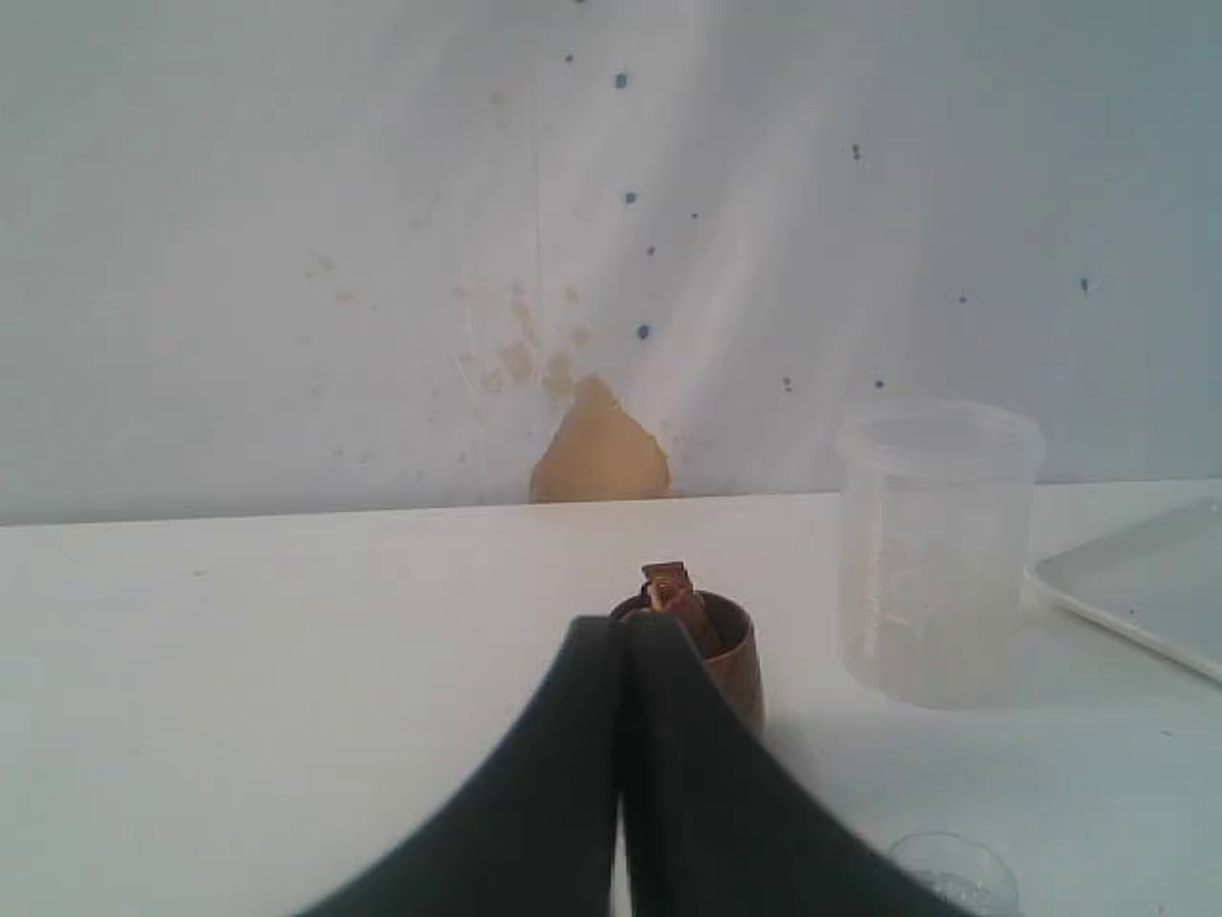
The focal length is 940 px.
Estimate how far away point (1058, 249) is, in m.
0.72
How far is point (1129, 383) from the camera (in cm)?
75.2
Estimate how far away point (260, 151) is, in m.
0.67
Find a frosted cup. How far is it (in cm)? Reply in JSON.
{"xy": [940, 482], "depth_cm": 44.8}
